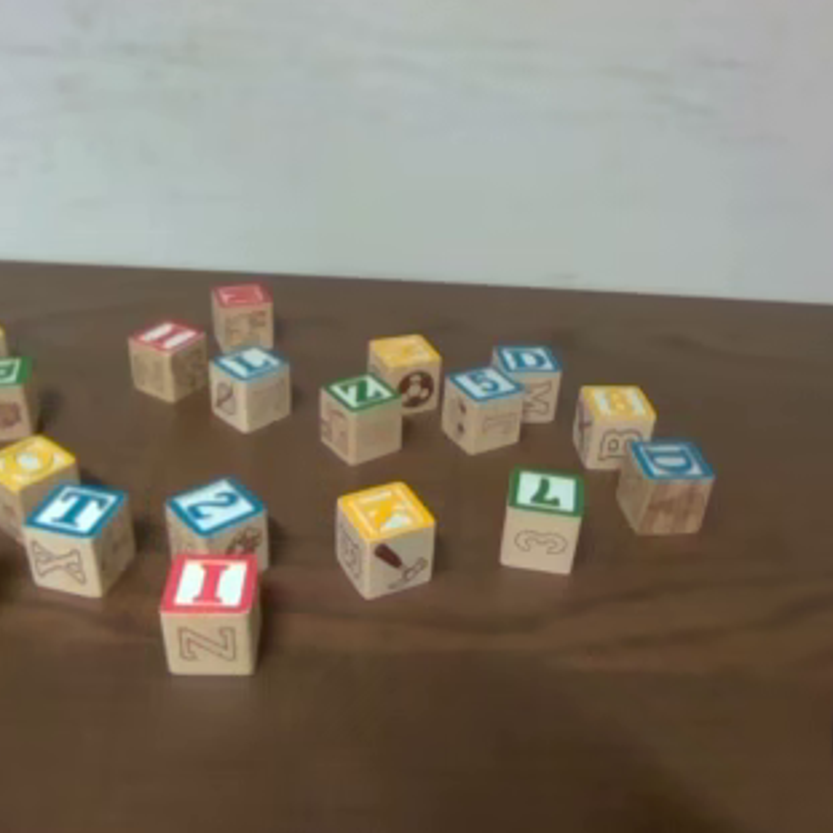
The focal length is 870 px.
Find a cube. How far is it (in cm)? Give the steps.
Position in the image: (387, 528)
Edges: (372, 488), (399, 588)
Span in pixels = sqrt((399 - 372)**2 + (588 - 488)**2) = 104 px
True span ~ 4.1 cm
Depth = focal length * true span / span in pixels = 870 * 4.1 / 104 = 34.3 cm
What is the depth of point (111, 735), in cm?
28.2
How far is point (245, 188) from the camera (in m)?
0.58
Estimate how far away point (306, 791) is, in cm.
26.8
